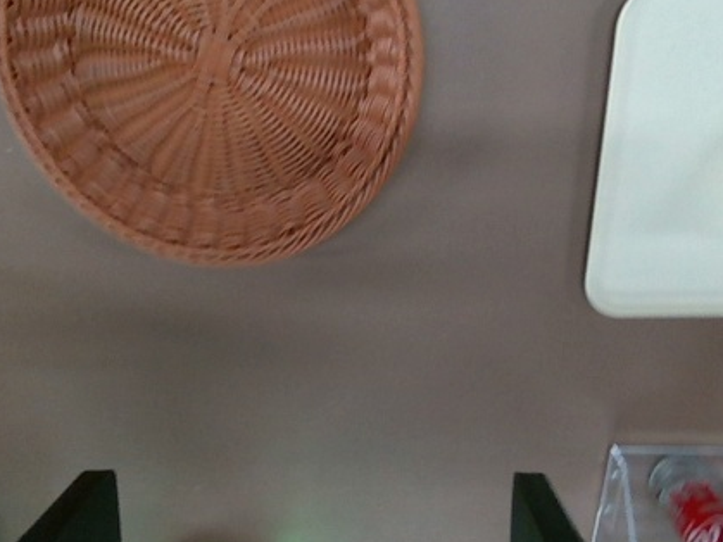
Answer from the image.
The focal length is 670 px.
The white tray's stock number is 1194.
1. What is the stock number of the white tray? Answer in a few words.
1194
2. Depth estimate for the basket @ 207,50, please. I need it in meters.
0.487
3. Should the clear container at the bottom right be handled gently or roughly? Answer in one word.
Gently
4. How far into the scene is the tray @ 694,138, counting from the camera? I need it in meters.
0.515
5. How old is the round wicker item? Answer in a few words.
Can't tell from the photo
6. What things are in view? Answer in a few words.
Wicker basket, white tray, clear container holding a red-labelled item, dark gripper tips
